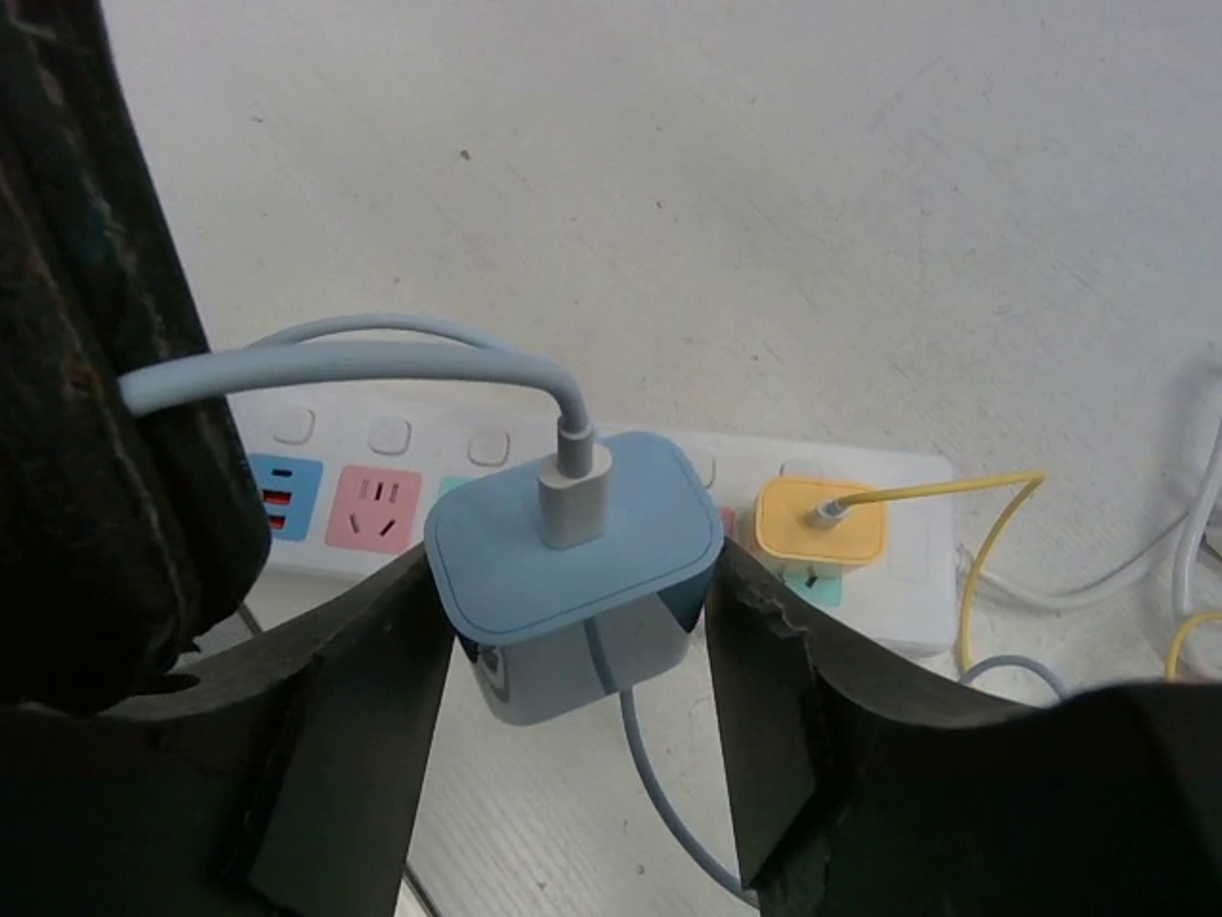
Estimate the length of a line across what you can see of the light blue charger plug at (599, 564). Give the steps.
Actual size ≈ 4.1 cm
Endpoints: (452, 622), (719, 518)
Size in pixels = √((719 − 452)² + (622 − 518)²) = 287 px
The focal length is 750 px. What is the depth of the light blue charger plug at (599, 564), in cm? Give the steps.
Depth = focal length × actual size ÷ size in pixels = 750 × 4.1 ÷ 287 = 10.7 cm
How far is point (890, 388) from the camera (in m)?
0.337
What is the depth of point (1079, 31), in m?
0.395
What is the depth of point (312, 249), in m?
0.376
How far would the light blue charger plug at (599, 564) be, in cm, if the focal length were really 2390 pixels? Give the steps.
Depth = focal length × actual size ÷ size in pixels = 2390 × 4.1 ÷ 287 = 34.1 cm
